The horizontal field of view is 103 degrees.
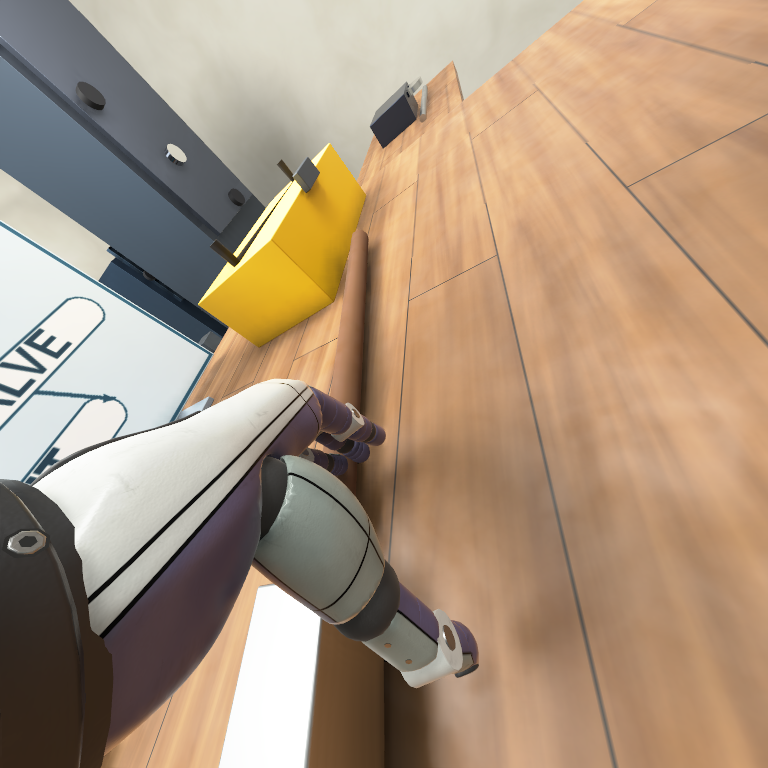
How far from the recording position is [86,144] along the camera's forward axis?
1342 millimetres

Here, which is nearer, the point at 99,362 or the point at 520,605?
the point at 520,605

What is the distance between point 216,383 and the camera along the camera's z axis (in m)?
0.620

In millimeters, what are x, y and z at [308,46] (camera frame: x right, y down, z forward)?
(-504, -2251, 2040)

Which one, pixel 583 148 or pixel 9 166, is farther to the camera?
pixel 9 166

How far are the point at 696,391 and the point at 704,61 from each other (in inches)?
12.78

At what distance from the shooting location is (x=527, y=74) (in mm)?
492

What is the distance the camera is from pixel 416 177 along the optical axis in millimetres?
552

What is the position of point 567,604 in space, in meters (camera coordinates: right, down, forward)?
(0.078, 0.094, 0.130)

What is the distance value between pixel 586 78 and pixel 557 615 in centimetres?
54.8

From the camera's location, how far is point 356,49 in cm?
203.0

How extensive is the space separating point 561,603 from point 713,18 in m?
0.510

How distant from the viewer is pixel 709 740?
0.095 meters

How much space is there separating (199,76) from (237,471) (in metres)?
3.365

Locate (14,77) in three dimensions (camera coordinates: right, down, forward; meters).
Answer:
(-1.428, -1.185, 1.182)

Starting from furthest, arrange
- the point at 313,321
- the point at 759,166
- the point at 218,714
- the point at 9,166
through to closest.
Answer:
1. the point at 9,166
2. the point at 313,321
3. the point at 218,714
4. the point at 759,166

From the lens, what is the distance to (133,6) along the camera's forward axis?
77.67 inches

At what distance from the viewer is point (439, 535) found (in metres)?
0.179

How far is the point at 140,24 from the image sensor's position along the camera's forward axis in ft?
6.671

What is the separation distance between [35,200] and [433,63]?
122.37 inches

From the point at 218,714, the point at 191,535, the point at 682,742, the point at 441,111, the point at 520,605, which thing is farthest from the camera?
the point at 441,111

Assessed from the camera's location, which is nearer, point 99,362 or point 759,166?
point 759,166

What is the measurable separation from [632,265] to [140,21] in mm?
3442
